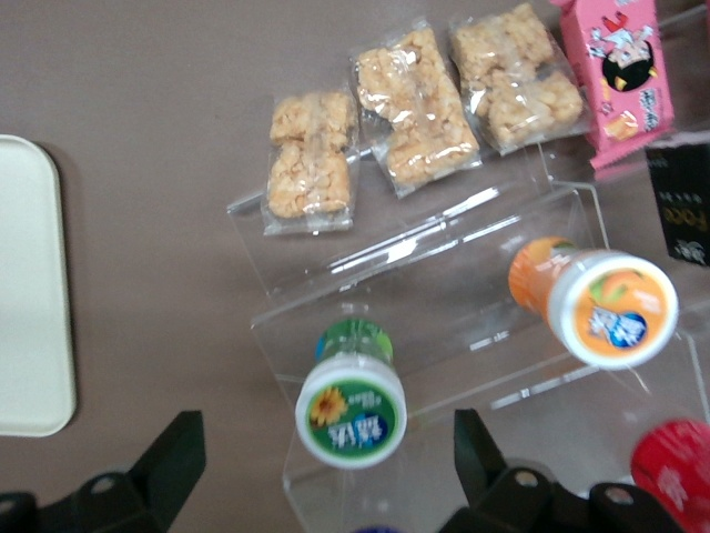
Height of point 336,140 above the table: 4cm
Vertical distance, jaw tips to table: 22cm
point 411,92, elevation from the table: 4cm
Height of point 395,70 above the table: 3cm
